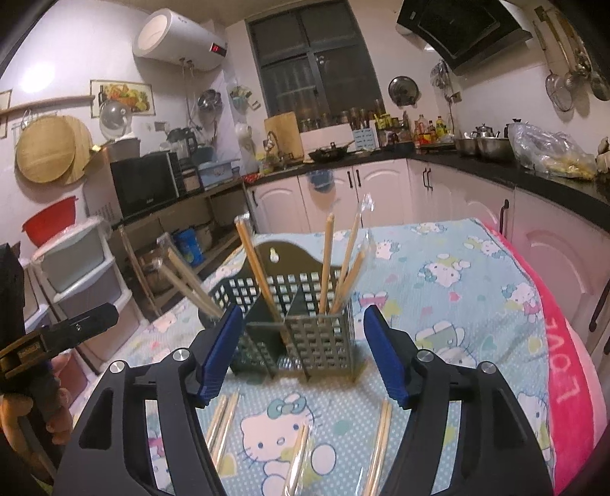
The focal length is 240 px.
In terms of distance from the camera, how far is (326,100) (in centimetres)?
197.3

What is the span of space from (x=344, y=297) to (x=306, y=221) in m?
1.646

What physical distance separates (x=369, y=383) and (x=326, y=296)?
0.405 ft

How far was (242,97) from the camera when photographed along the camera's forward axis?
188.3 cm

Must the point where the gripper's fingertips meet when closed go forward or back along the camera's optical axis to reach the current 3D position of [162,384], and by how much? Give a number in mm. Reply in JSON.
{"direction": "back", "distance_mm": 73}

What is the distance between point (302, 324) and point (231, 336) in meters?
0.137

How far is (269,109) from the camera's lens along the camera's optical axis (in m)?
2.071

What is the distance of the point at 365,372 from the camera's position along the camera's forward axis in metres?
0.255

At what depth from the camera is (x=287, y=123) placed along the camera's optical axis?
2015 mm

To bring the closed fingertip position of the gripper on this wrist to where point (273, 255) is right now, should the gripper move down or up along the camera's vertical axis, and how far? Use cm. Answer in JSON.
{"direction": "up", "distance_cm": 3.1}

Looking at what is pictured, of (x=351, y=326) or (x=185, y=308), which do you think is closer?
(x=351, y=326)

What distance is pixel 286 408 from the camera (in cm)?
22.9

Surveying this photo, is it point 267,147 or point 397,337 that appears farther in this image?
point 267,147

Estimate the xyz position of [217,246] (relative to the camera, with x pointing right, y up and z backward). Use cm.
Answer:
(-54.5, 2.8, -142.8)

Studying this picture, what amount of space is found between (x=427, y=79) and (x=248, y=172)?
198.1cm

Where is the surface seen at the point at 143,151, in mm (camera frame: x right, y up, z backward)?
(-1070, 665, -1196)

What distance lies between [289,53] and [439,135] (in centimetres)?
172.0

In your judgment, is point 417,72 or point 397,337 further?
point 417,72

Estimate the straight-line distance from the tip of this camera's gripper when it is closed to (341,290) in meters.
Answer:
0.085

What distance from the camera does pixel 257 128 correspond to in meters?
2.098

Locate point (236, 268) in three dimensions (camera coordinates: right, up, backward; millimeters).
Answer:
(-186, -51, -643)

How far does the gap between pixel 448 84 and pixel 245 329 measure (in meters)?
2.180

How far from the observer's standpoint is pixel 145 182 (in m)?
0.877

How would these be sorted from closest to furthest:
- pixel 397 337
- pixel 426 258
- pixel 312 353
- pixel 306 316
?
pixel 397 337, pixel 306 316, pixel 312 353, pixel 426 258

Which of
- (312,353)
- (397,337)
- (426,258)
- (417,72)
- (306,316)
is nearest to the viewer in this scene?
(397,337)

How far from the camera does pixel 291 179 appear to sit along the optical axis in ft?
5.631

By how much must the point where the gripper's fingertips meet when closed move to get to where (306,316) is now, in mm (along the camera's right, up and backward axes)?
(2, -28, -95)
